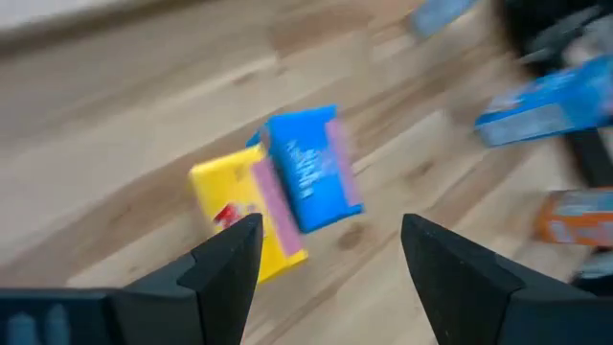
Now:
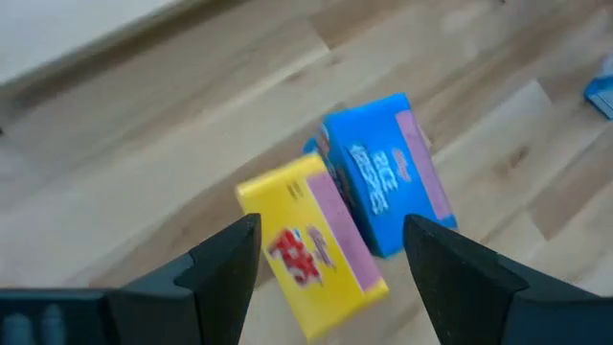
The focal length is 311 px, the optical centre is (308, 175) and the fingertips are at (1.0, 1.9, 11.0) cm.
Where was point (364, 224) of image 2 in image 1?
[294, 205]
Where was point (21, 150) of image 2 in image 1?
out of view
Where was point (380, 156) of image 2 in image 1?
[311, 154]
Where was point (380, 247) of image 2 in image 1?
[304, 224]
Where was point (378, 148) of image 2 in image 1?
[309, 147]
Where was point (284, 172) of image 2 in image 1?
[233, 158]
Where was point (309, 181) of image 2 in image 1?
[253, 168]
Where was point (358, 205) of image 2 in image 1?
[290, 190]
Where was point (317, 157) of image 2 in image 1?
[260, 149]
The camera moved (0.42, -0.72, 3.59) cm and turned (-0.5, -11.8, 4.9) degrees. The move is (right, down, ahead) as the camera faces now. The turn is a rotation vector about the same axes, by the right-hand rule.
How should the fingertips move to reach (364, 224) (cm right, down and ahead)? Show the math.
Same point in image 1: (294, 205)
Lens distortion: small
Without the rotation = (294, 205) rotated by (0.5, 11.8, -4.9) degrees = (361, 201)
Disparity in y = 201 - 224 = -23 px
Pixels from centre = 201 - 175 = 26 px
Depth = (focal length * move down - pixels from centre * move ahead) / disparity = (311 * (-0.72) - 26 * 3.59) / (-23) = (-223.92 - 93.34) / (-23) = -317.26 / (-23) = 13.8 cm
Right of the camera = (x - centre x) * depth / focal length = (364 - 308) * 13.8 / 311 = 2.5 cm
Down from the camera = (y - centre y) * depth / focal length = (224 - 175) * 13.8 / 311 = 2.2 cm
From the fingertips = (right, down, depth) - fingertips = (2.5, 2.2, 13.8) - (1.0, 1.9, 11.0) = (1.5, 0.3, 2.8) cm
Is that point where the fingertips would close? no
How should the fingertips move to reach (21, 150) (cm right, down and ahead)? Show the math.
Same point in image 1: out of view, so can't triangulate
Depth by eye ~ 22.3 cm
Right of the camera ~ -20.9 cm
Down from the camera ~ -1.7 cm
From the fingertips = (right, down, depth) - fingertips = (-20.9, -1.7, 22.3) - (1.0, 1.9, 11.0) = (-21.9, -3.6, 11.3) cm
Is that point where the fingertips would close? no
